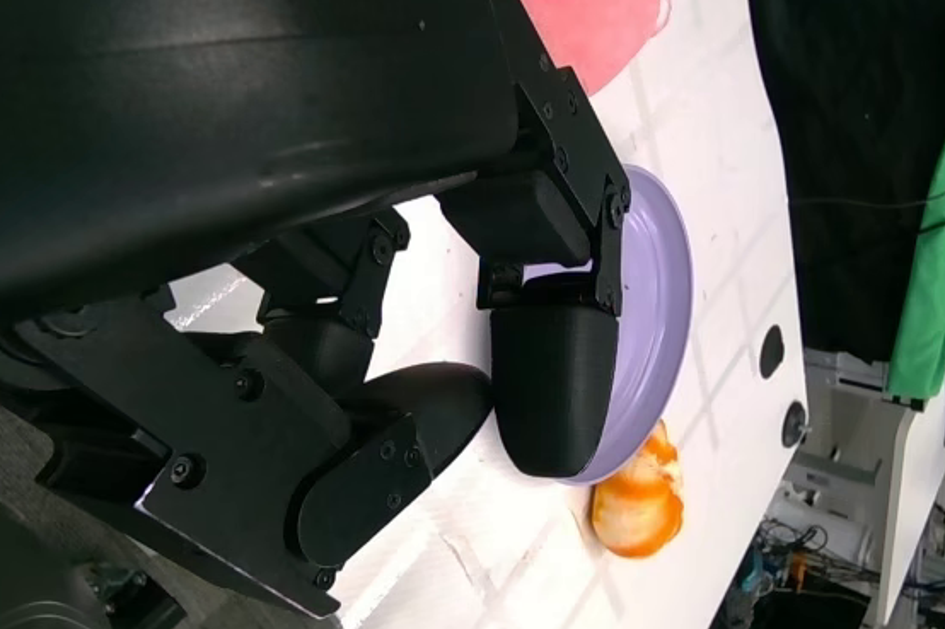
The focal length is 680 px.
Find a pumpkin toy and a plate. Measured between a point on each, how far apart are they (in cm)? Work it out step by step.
Pumpkin toy: pixel (638, 500), depth ≈ 45.5 cm
Plate: pixel (657, 278), depth ≈ 47.2 cm
Gap in the image plane ≈ 15.1 cm
Depth gap = 47.2 − 45.5 = 1.7 cm
Straight-line distance = √(gap in the image plane² + depth gap²) = √(15.1² + 1.7²) = 15.2 cm
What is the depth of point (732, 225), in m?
0.575
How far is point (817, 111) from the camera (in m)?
0.799
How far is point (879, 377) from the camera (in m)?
1.013
